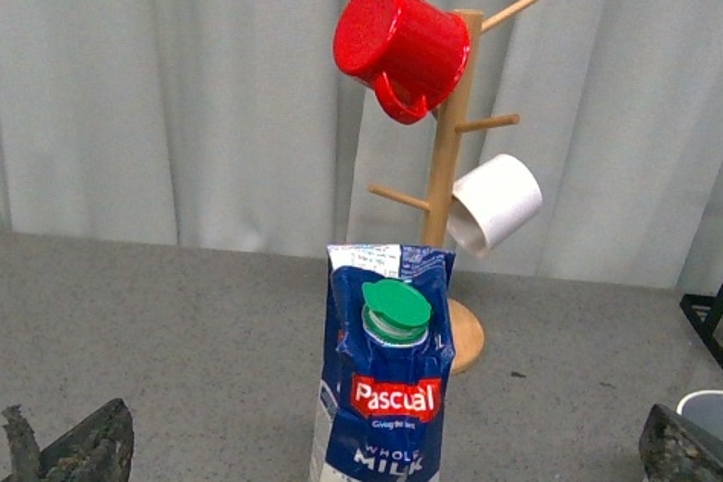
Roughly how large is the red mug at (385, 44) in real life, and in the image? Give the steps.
True size ≈ 9.3 cm
Edge pixels: (338, 19), (455, 83)
Apparent size = sqrt((455 - 338)^2 + (83 - 19)^2) = 133 px
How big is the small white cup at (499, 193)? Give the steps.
True size ≈ 9.0 cm
Edge pixels: (451, 235), (527, 170)
Apparent size = sqrt((527 - 451)^2 + (235 - 170)^2) = 100 px
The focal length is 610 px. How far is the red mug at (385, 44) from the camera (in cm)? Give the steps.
Distance = focal length * true size / apparent size = 610 * 9.3 / 133 = 42.7 cm
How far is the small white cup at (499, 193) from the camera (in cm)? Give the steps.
Distance = focal length * true size / apparent size = 610 * 9.0 / 100 = 54.9 cm
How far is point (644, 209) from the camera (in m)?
0.658
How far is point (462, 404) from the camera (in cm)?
52.1
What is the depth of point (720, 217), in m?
0.675
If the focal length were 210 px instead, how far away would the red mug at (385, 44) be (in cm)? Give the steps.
Distance = focal length * true size / apparent size = 210 * 9.3 / 133 = 14.7 cm
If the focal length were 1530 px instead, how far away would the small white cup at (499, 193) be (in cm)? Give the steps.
Distance = focal length * true size / apparent size = 1530 * 9.0 / 100 = 137.7 cm
